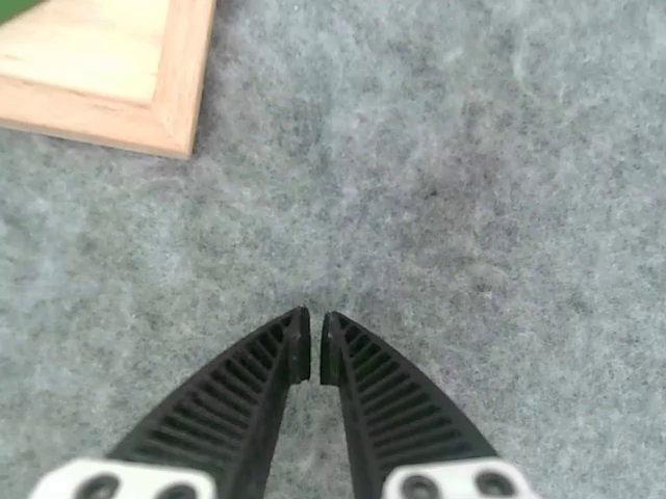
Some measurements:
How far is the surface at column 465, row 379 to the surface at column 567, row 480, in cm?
They're about 5.0 centimeters apart.
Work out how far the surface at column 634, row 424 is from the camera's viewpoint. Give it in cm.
Close to 16.1 centimeters.
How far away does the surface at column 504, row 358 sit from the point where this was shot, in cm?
Approximately 15.2 centimeters.
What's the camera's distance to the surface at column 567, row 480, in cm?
Somewhere near 15.5 centimeters.
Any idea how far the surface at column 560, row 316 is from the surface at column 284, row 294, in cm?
Close to 9.2 centimeters.
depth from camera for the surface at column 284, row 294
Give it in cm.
13.5 centimeters or so.
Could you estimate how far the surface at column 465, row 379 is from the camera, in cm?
Depth: 14.9 centimeters.
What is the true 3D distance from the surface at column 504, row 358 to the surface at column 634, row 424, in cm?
About 5.5 centimeters apart.
